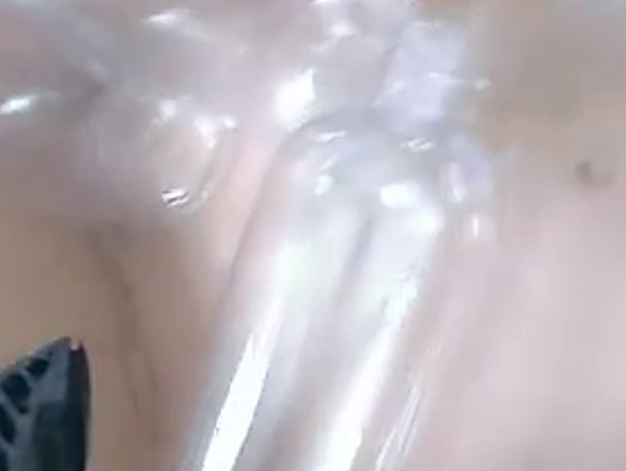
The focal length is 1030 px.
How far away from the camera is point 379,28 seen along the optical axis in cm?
21.0

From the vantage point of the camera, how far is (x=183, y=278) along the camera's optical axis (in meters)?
0.228

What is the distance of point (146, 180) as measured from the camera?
0.730ft

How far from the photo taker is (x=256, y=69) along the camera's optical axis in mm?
213

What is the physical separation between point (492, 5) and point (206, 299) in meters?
0.084

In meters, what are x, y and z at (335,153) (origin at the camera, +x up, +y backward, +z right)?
(0.017, -0.212, 0.005)

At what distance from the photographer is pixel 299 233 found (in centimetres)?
21.4

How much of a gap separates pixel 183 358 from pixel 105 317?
0.77 inches

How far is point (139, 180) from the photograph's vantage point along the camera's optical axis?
22.1 cm

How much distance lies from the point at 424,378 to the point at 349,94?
0.191 feet

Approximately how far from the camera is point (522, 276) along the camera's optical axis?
19.7 centimetres

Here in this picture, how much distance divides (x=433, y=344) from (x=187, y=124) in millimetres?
68

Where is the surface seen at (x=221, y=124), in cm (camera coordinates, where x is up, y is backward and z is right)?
(2.4, -22.0, -1.9)

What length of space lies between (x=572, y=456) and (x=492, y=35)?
78 millimetres

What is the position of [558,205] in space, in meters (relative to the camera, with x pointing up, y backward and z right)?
(0.005, -0.195, 0.044)

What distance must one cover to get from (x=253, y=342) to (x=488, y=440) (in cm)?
5.0

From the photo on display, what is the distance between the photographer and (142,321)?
23.0cm

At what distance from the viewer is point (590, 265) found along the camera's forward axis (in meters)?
0.192
